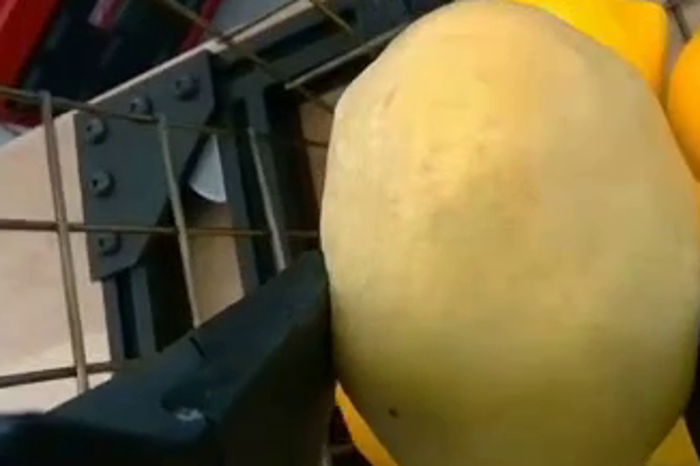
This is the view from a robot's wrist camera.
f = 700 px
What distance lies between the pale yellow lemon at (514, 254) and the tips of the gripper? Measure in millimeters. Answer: 32
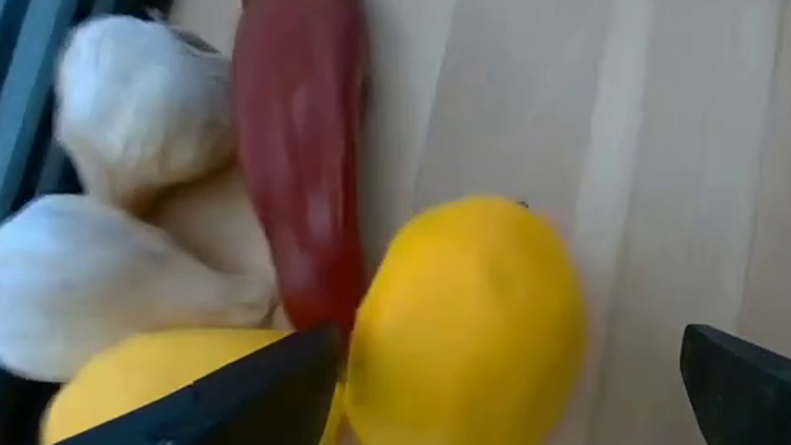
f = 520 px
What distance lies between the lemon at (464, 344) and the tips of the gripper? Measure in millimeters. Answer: 17
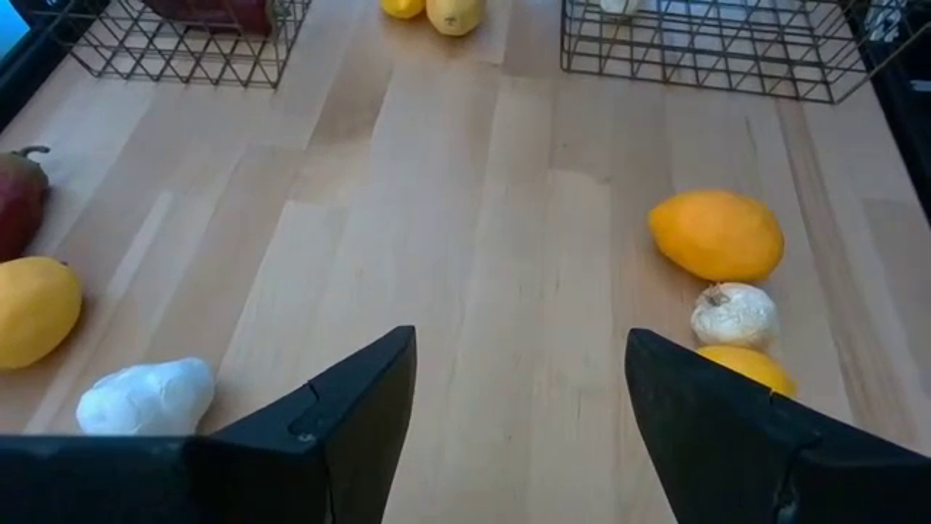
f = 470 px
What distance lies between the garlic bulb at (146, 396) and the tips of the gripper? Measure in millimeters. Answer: 202
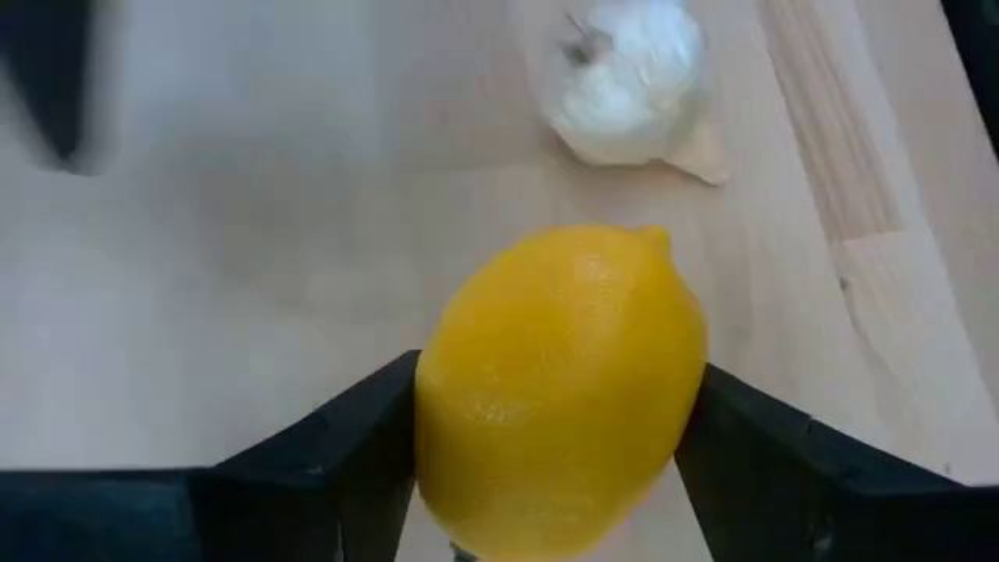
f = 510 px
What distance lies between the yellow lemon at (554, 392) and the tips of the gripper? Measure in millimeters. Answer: 33
